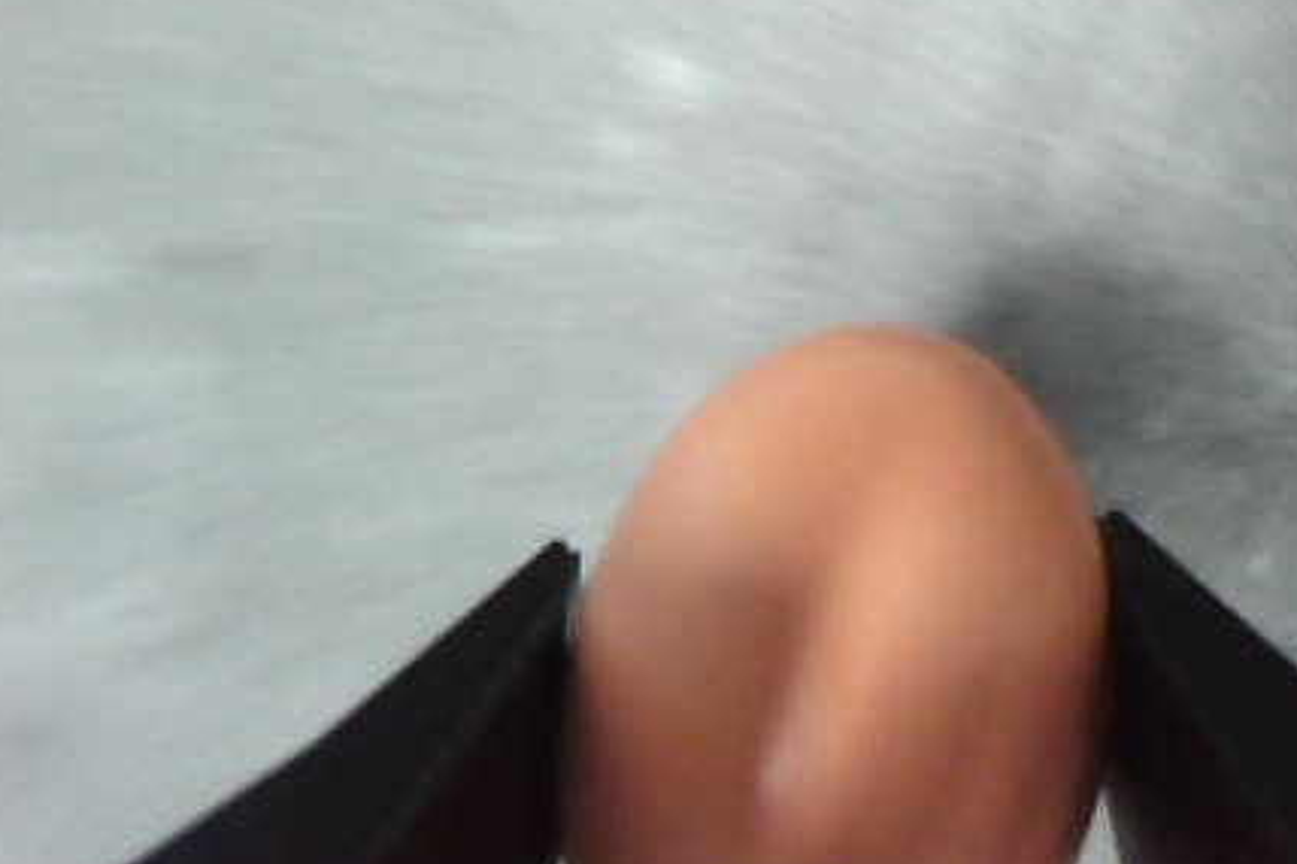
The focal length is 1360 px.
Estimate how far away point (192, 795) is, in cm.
16.6
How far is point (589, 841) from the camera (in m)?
0.094
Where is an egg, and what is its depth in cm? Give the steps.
Location: (840, 619)
Endpoints: (574, 651), (1101, 651)
Apparent size = 1101 - 574 = 527 px
Actual size ≈ 3.7 cm
Distance = focal length * actual size / apparent size = 1360 * 3.7 / 527 = 9.5 cm
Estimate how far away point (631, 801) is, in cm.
9.1
